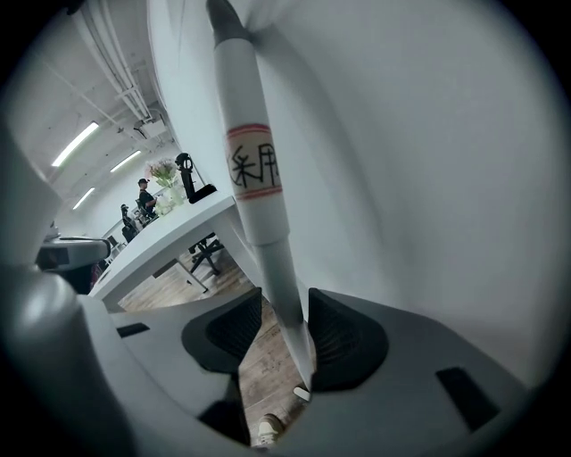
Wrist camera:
The spot at pixel (169, 211) has a depth from the camera of 72.4 cm.
In the depth comparison of the spot at pixel (233, 213) and the spot at pixel (270, 250), the closer one is the spot at pixel (270, 250).
The straight-line distance between the spot at pixel (177, 188) and the spot at pixel (266, 233) is 94.9 cm.
Between the spot at pixel (266, 233) and the spot at pixel (234, 275), the more distant from the lens is the spot at pixel (234, 275).
From the lens, the spot at pixel (231, 287) is about 103.3 cm away.
